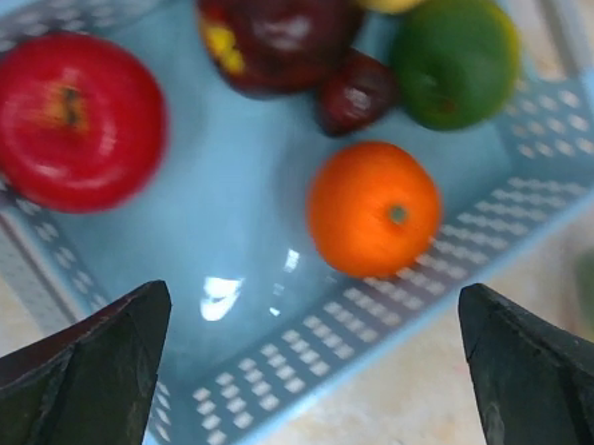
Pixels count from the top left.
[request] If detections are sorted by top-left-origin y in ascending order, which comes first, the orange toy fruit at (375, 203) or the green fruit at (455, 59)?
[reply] the green fruit
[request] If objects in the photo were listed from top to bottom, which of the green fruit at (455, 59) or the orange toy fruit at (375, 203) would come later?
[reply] the orange toy fruit
